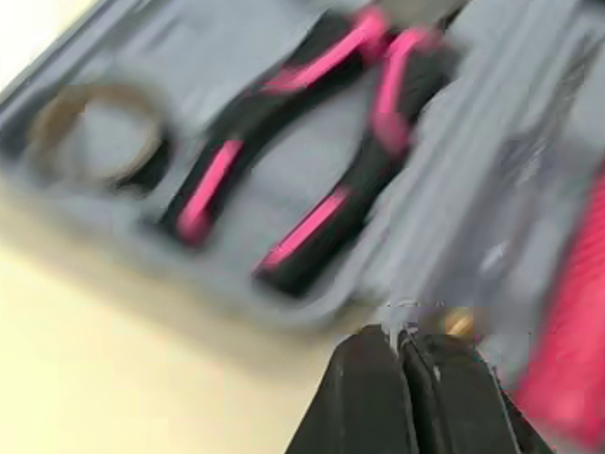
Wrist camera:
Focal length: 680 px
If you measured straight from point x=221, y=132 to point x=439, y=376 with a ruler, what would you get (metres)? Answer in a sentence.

As the crow flies, point x=221, y=132 to point x=439, y=376 is 0.142 m.

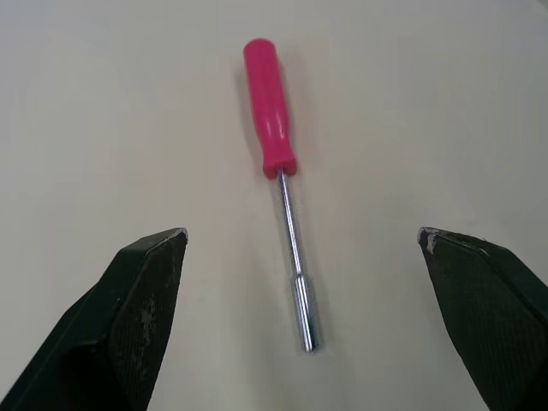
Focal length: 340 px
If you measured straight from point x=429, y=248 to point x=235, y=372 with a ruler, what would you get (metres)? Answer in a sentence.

As the crow flies, point x=429, y=248 to point x=235, y=372 is 0.097 m.

